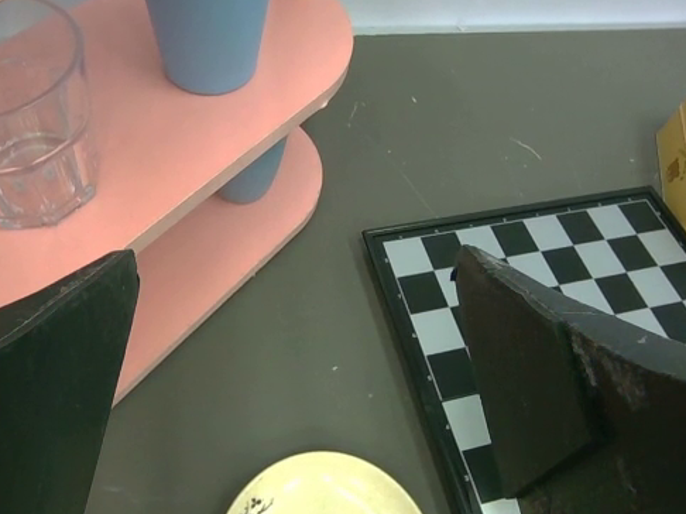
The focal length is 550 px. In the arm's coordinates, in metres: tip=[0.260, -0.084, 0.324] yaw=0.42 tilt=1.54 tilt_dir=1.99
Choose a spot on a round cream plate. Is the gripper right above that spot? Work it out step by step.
Round cream plate: pixel (314, 490)
Spot straight below the gripper: (258, 482)
Gap right in the image ≈ 0.039 m
Gap up in the image ≈ -0.003 m
Image right, in the arm's axes = (cos(yaw), sin(yaw)) = (cos(0.42), sin(0.42)) = (0.913, 0.408)
Image up, in the arm's axes = (-sin(yaw), cos(yaw)) = (-0.408, 0.913)
Move = gap right · image right + gap up · image up = 0.039 · (0.913, 0.408) + (-0.003) · (-0.408, 0.913) = (0.037, 0.013) m
Goal = tip + move = (0.260, -0.084) + (0.037, 0.013) = (0.297, -0.071) m
Length of the move = √(0.037² + 0.013²) = 0.039 m
Lined up (within 0.02 m)? 0.039 ≥ 0.02, so no
